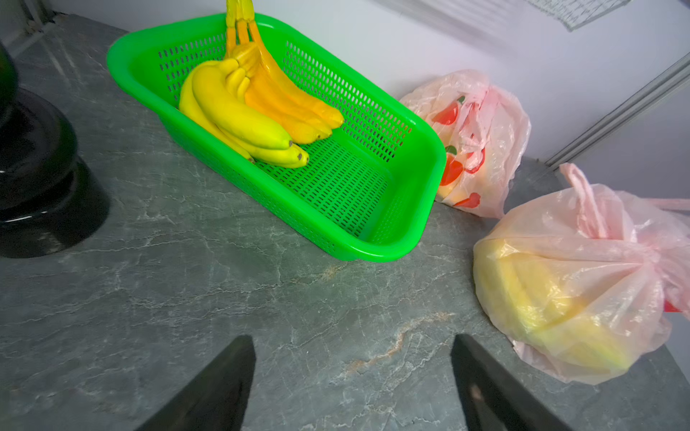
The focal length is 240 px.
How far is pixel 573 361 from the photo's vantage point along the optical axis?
0.933 feet

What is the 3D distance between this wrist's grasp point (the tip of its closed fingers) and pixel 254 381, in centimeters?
18.5

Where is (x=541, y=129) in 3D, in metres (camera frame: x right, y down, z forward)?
(0.528, -0.212, 0.659)

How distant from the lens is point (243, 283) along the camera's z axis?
0.27 metres

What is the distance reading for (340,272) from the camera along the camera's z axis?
0.31 meters

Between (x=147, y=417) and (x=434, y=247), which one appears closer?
(x=147, y=417)

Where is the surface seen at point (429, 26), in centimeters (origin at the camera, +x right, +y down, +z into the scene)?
(15.3, -32.7, 45.3)

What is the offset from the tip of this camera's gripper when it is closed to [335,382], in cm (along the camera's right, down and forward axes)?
(-1.3, 11.3, 15.3)

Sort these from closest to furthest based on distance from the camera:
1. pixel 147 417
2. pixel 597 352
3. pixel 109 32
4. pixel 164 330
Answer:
pixel 147 417
pixel 164 330
pixel 597 352
pixel 109 32

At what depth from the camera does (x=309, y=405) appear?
231mm

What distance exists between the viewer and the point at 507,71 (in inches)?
20.79

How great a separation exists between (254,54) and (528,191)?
656 millimetres

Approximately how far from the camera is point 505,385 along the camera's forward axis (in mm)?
68

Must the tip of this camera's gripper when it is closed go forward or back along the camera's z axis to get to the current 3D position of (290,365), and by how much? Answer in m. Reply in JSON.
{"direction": "forward", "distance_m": 0.146}

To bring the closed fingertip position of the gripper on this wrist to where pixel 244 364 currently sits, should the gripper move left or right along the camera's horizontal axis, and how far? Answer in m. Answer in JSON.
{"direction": "left", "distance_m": 0.038}

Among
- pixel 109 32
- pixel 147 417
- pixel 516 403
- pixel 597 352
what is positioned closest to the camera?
pixel 516 403

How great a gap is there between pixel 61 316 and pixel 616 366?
1.783ft

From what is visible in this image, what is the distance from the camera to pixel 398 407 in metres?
0.26

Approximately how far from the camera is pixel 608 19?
46.3cm

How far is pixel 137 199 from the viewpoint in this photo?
0.889 ft

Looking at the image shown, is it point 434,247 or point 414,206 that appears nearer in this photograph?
point 414,206

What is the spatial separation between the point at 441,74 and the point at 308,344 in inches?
21.43

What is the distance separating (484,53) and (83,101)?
2.193 feet

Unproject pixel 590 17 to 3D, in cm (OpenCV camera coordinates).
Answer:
(32.4, -24.4, 32.2)

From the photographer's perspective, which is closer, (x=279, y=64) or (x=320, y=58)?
(x=320, y=58)

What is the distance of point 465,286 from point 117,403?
40.6cm

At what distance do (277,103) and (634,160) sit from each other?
0.86 m
